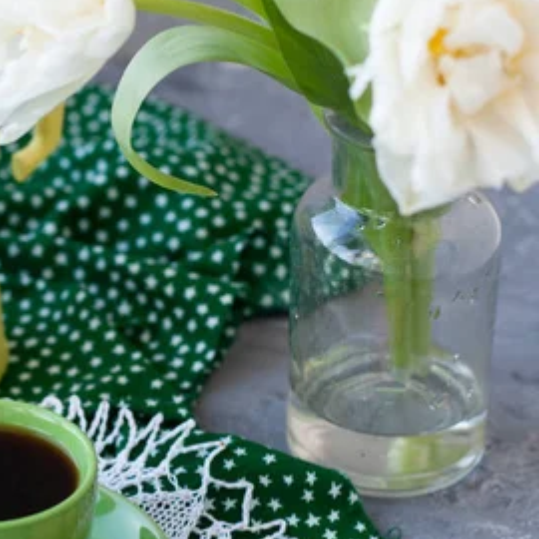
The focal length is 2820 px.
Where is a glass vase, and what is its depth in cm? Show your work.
Position in the image: (388, 328)
Endpoints: (368, 136), (404, 492)
Span in pixels = √((404 − 368)² + (492 − 136)²) = 358 px
True span ≈ 12.8 cm
Depth = focal length × true span / span in pixels = 2820 × 12.8 / 358 = 100.8 cm
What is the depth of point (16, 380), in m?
1.095
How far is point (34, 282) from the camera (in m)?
1.172
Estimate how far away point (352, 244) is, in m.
0.987
